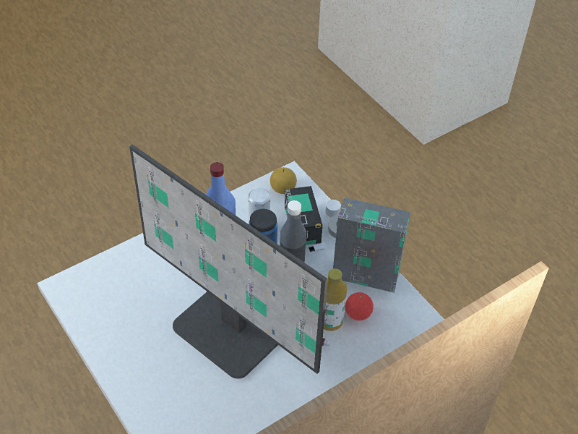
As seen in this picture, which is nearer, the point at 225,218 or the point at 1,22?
the point at 225,218

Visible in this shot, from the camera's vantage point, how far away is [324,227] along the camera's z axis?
224.0 centimetres

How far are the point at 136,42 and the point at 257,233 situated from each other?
8.809ft

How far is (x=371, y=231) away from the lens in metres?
1.97

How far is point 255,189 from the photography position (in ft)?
7.01

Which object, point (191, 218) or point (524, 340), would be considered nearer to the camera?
point (191, 218)

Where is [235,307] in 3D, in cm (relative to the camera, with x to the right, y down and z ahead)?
(-11.5, 19.6, 192.3)

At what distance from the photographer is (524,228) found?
3444 mm

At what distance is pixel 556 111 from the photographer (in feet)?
12.76

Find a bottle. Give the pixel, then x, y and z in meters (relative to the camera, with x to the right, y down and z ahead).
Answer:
[294, 231], at (0.012, 0.033, 2.013)

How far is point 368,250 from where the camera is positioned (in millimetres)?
2023

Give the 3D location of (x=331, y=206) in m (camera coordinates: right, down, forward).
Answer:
(0.107, -0.026, 2.251)

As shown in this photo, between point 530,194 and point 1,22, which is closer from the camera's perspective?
point 530,194

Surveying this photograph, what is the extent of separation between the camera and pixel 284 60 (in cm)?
407.7

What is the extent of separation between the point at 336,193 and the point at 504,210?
665 millimetres

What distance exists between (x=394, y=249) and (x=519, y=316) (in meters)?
0.35

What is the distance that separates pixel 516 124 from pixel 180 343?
2.30 m

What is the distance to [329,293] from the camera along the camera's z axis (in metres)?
1.94
